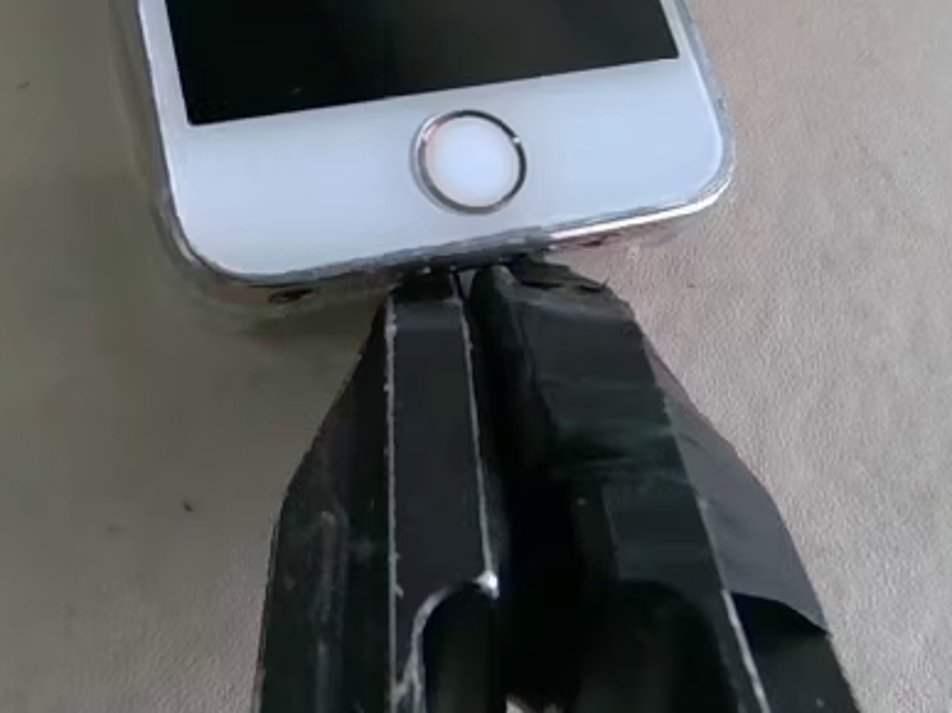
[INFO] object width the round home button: 0.01 meters
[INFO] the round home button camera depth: 0.09 meters
